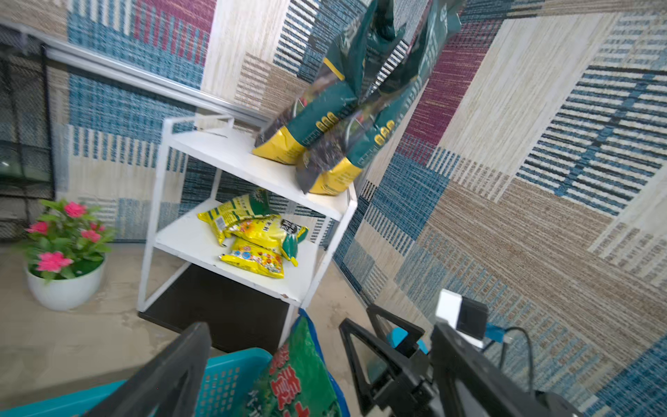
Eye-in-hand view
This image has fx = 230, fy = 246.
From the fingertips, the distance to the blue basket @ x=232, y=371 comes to 32.9 cm.
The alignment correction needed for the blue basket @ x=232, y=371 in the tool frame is 13.0 cm to the left and 27.0 cm down.
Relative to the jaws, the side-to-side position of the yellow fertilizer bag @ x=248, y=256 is 12.9 cm to the left.
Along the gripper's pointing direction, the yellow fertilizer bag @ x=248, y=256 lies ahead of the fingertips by 26.3 cm.
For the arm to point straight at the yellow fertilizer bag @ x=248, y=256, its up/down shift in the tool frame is 17.6 cm down.
